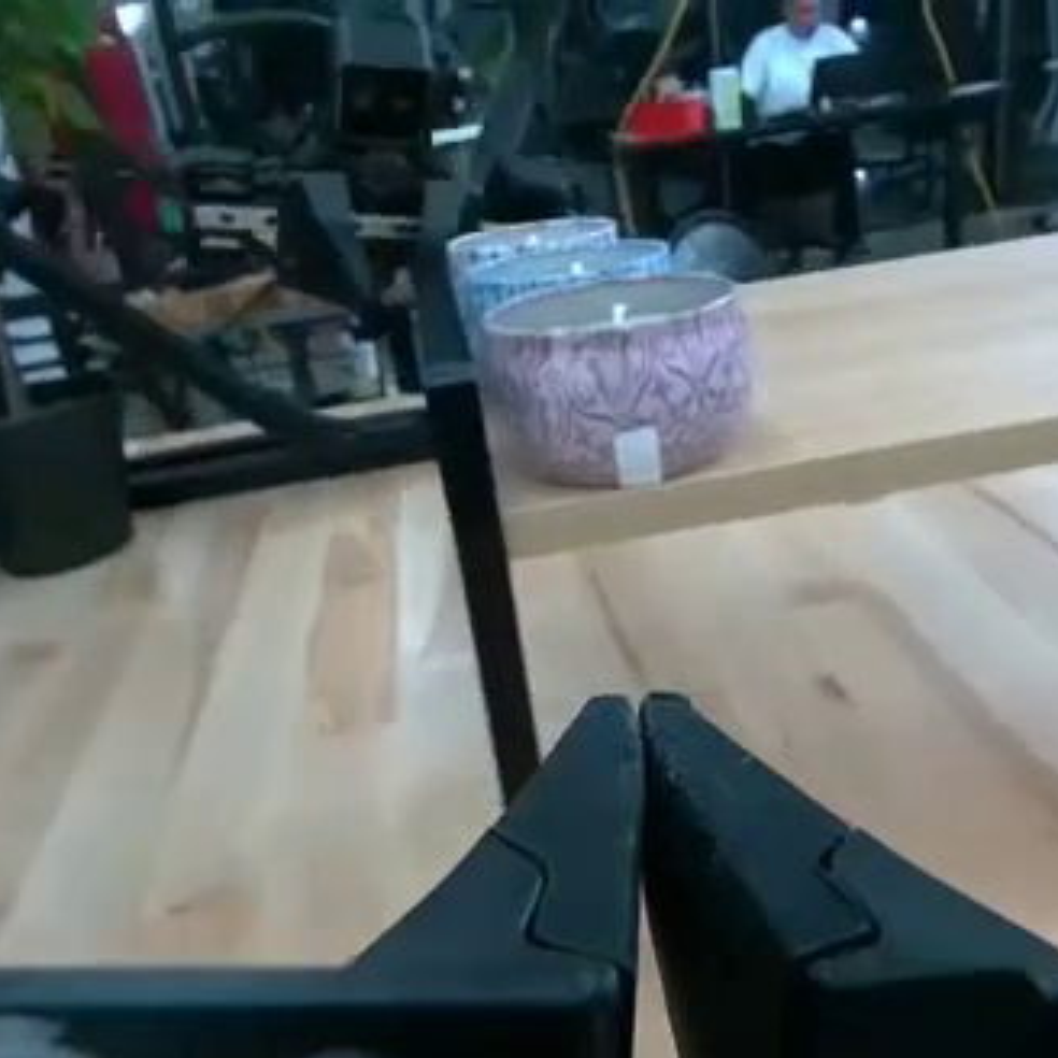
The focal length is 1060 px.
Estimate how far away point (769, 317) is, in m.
0.356
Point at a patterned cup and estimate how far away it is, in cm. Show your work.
Position in the image: (614, 356)
Opposite edges: (499, 391), (750, 373)
Apparent size = √((750 − 499)² + (391 − 373)²) = 252 px
Physical size ≈ 5.4 cm
Distance from the camera = focal length × physical size ÷ apparent size = 1060 × 5.4 ÷ 252 = 22.7 cm
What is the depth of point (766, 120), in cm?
380.6
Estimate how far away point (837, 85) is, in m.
4.026
